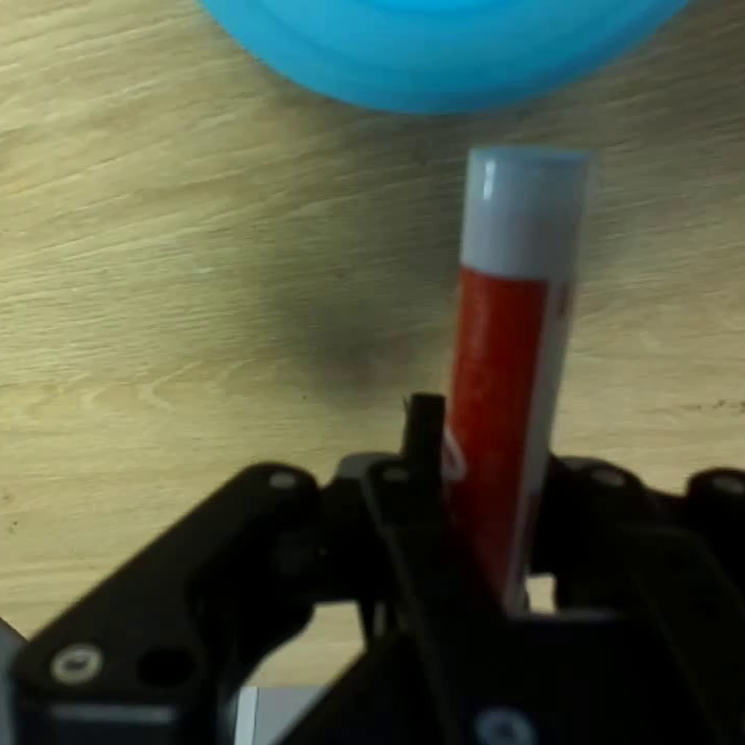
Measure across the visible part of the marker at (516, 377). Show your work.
Physical span ≈ 1.7 cm
Endpoints: (452, 369), (559, 383)
Span in the image = √((559 - 452)² + (383 - 369)²) = 108 px
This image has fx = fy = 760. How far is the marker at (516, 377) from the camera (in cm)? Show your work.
Depth = focal length × physical span / span in the image = 760 × 1.7 / 108 = 12.0 cm
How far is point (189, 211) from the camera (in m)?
0.242
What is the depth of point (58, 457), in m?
0.341
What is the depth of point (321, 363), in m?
0.288
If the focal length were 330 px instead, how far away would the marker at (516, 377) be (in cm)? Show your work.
Depth = focal length × physical span / span in the image = 330 × 1.7 / 108 = 5.2 cm
